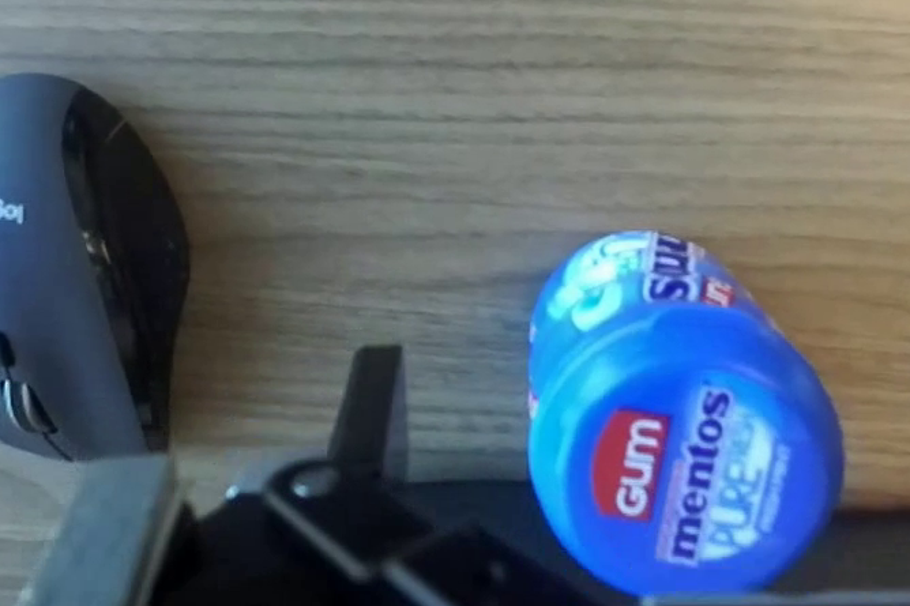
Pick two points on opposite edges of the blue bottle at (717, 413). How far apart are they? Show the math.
True size ≈ 5.1 cm
Endpoints: (531, 413), (835, 413)
Size in pixels = 835 - 531 = 304 px
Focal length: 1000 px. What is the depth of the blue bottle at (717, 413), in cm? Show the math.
Depth = focal length × true size / size in pixels = 1000 × 5.1 / 304 = 16.8 cm
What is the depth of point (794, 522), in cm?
16.6
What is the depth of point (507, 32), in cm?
25.8
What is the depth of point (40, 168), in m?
0.241
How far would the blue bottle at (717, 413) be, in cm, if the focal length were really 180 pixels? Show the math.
Depth = focal length × true size / size in pixels = 180 × 5.1 / 304 = 3.0 cm
